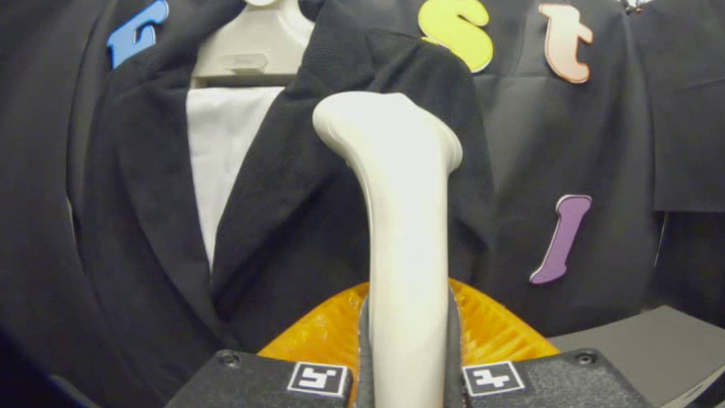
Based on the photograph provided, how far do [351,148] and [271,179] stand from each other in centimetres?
9.2

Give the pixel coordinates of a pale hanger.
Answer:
[257, 42]

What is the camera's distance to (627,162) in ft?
2.177

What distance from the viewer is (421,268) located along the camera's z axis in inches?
4.33

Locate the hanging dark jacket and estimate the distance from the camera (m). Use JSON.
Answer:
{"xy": [267, 209], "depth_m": 0.205}

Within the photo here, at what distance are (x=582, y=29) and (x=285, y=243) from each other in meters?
0.945

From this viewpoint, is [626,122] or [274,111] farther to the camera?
[626,122]

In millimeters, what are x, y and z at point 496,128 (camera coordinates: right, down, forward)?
(306, -194, 659)

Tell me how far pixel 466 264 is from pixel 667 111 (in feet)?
2.850

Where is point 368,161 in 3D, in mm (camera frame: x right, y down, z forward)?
(2, -20, 128)

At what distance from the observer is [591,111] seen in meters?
0.644

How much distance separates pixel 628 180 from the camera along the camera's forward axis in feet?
2.194

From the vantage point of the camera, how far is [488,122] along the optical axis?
0.659 meters

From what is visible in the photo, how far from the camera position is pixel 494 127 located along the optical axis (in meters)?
0.659

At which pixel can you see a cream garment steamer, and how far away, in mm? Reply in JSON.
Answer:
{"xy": [397, 229], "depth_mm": 116}

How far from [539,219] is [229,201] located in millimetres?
726

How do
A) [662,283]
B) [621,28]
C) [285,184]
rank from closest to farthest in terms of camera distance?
[285,184] < [621,28] < [662,283]

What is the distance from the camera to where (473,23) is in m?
0.615

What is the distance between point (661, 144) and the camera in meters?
0.571

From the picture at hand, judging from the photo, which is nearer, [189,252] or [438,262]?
[438,262]
